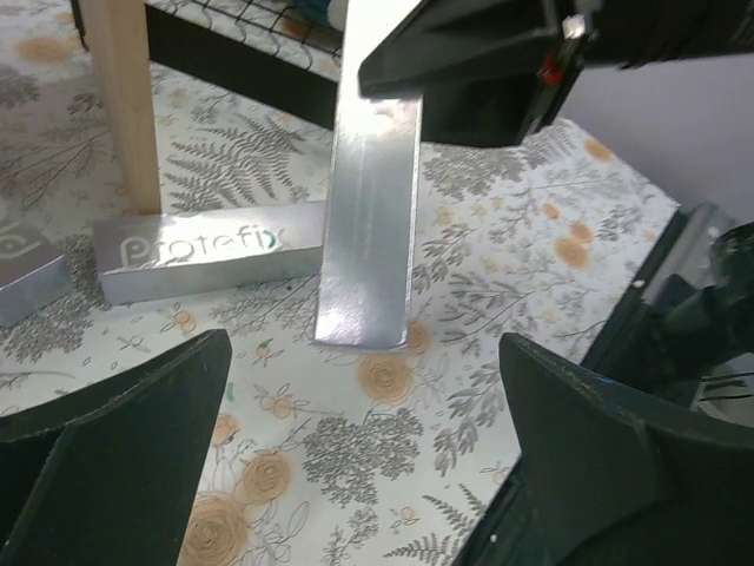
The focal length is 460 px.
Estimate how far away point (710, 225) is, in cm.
58.5
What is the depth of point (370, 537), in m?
0.272
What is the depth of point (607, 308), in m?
0.443
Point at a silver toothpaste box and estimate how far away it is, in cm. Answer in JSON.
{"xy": [163, 256], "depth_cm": 28.8}
